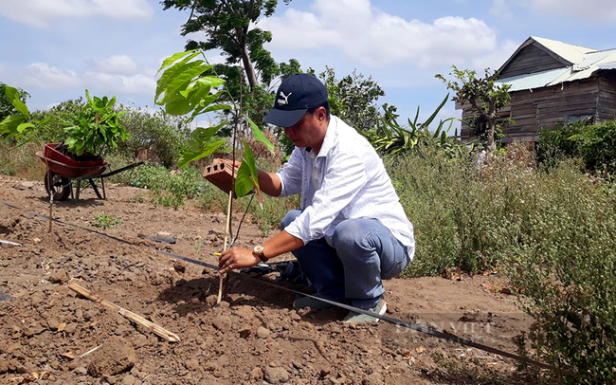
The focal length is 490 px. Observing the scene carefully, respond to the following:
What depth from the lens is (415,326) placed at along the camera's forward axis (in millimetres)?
2312

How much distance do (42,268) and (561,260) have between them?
11.0ft

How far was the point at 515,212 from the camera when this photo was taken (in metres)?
4.62

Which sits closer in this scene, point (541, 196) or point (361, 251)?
point (361, 251)

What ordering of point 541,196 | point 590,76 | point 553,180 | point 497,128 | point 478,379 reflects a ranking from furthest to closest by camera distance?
point 590,76, point 497,128, point 553,180, point 541,196, point 478,379

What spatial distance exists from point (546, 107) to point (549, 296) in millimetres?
16810

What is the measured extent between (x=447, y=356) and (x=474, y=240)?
208cm

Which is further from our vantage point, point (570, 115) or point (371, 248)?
point (570, 115)

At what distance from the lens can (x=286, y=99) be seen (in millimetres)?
2598

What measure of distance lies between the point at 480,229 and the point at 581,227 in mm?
2182

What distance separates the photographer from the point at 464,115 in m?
20.0

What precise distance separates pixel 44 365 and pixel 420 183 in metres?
4.92

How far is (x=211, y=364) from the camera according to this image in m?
2.21

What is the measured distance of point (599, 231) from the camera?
6.75 ft

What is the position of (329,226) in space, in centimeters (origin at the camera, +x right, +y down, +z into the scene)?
(12, 19, 271)

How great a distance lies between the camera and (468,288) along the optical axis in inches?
150

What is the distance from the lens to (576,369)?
188 centimetres

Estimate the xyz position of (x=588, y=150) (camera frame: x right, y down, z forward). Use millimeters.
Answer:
(6396, -963, 11117)

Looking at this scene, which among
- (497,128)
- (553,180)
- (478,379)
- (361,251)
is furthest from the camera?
(497,128)

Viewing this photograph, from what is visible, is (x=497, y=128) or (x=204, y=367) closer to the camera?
(x=204, y=367)

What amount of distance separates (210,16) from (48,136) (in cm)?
749

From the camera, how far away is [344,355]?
232 centimetres

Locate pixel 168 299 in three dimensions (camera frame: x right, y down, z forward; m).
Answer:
(-0.84, 0.64, 2.94)
